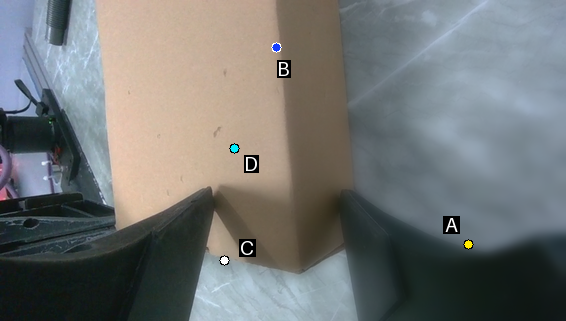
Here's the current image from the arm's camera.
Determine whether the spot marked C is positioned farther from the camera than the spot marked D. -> Yes
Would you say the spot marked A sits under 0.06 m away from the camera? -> No
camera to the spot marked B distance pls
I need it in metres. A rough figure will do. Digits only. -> 0.12
